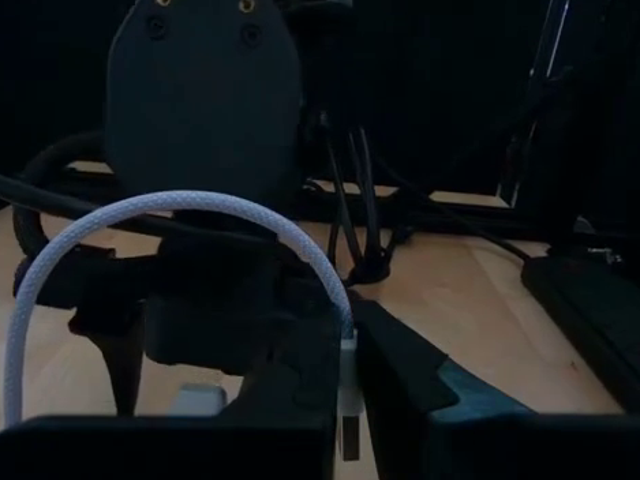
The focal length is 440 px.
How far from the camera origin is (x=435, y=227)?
619 millimetres

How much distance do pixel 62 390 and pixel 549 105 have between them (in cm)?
64.2

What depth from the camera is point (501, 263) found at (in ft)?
1.806

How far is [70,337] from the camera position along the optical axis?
0.345 meters

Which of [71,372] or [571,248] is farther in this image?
[571,248]

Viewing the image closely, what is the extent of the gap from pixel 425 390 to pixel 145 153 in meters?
0.116

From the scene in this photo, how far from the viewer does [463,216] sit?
25.82 inches

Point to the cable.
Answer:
[190,205]

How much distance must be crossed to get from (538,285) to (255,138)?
423 millimetres

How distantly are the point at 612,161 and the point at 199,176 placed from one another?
25.34 inches

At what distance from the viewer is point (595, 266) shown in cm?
49.9

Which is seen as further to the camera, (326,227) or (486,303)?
(326,227)

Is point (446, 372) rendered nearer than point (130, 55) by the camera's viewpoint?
Yes

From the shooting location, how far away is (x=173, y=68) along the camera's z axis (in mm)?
138

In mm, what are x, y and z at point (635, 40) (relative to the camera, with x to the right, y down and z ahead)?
(353, -224, 506)

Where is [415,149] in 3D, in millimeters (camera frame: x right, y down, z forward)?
(196, -187, 921)

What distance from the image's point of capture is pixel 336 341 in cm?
8.1

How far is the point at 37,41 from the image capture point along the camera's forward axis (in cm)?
104.0
